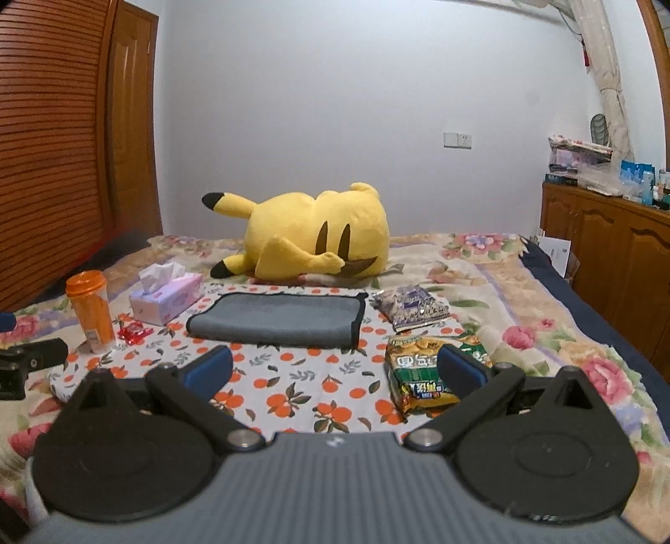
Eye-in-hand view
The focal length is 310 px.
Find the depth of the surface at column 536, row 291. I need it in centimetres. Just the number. 68.0
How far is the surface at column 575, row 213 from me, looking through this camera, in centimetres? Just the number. 125.2
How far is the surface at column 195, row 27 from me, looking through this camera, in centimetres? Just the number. 146.0
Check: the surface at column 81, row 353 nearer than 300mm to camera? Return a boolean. False
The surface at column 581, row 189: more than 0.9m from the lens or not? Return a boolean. True
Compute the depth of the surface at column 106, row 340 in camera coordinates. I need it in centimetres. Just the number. 42.8
